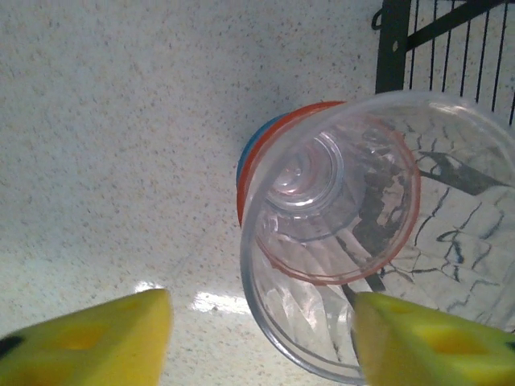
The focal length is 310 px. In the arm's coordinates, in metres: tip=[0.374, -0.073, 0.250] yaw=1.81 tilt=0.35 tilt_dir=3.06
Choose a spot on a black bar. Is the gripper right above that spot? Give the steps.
Black bar: pixel (462, 14)
Spot straight below the gripper: (237, 194)
Error right in the image ≈ 0.140 m
Error up in the image ≈ 0.131 m
Image right, in the arm's axes = (cos(yaw), sin(yaw)) = (cos(1.81), sin(1.81)) = (-0.237, 0.972)
Image up, in the arm's axes = (-sin(yaw), cos(yaw)) = (-0.972, -0.237)
Move = error right × image right + error up × image up = 0.140 × (-0.237, 0.972) + 0.131 × (-0.972, -0.237) = (-0.161, 0.105) m
Target = tip + move = (0.374, -0.073) + (-0.161, 0.105) = (0.213, 0.032) m
Distance to move = √((-0.161)² + 0.105²) = 0.192 m
Lined up (within 0.02 m)? 0.192 ≥ 0.02, so no
